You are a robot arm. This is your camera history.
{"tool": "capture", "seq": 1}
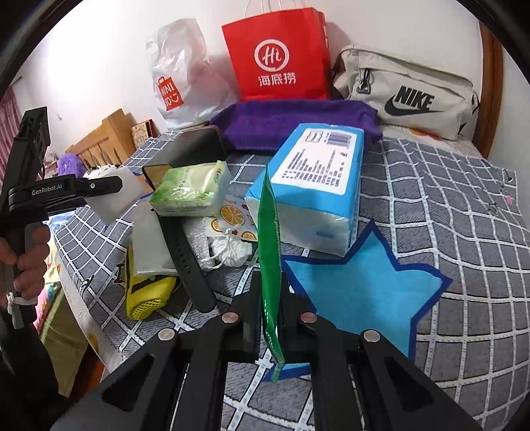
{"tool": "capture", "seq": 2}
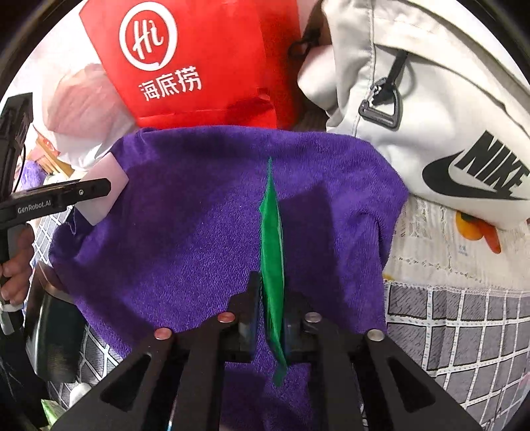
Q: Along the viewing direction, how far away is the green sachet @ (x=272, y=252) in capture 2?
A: Seen from the camera, the green sachet @ (x=272, y=252) in capture 2 lies at a depth of 96 millimeters.
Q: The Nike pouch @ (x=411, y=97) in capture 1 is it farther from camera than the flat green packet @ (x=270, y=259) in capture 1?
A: yes
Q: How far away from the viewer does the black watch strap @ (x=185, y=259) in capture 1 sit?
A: From the lens, the black watch strap @ (x=185, y=259) in capture 1 is about 169 millimeters away.
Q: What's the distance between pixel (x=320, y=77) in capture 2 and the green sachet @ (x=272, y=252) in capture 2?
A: Taking depth into account, pixel (x=320, y=77) in capture 2 and the green sachet @ (x=272, y=252) in capture 2 are 151 millimeters apart.
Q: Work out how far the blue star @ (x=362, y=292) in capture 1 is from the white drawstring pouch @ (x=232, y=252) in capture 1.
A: Measured in 3D, the distance from the blue star @ (x=362, y=292) in capture 1 to the white drawstring pouch @ (x=232, y=252) in capture 1 is 113 millimeters.
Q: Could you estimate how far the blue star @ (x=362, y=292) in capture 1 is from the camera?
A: From where the picture was taken, the blue star @ (x=362, y=292) in capture 1 is about 147 millimeters away.
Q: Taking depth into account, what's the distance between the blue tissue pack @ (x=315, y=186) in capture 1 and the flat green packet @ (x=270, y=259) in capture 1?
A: Taking depth into account, the blue tissue pack @ (x=315, y=186) in capture 1 and the flat green packet @ (x=270, y=259) in capture 1 are 90 millimeters apart.
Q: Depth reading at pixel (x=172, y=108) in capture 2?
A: Relative to the camera, pixel (x=172, y=108) in capture 2 sits at a depth of 185 millimeters.
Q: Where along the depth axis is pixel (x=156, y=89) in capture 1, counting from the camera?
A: Pixel (x=156, y=89) in capture 1 appears at a camera distance of 434 millimeters.
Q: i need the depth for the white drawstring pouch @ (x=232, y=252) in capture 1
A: Relative to the camera, the white drawstring pouch @ (x=232, y=252) in capture 1 sits at a depth of 172 millimeters.
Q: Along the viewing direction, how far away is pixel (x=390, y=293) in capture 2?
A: From where the picture was taken, pixel (x=390, y=293) in capture 2 is about 121 millimeters away.
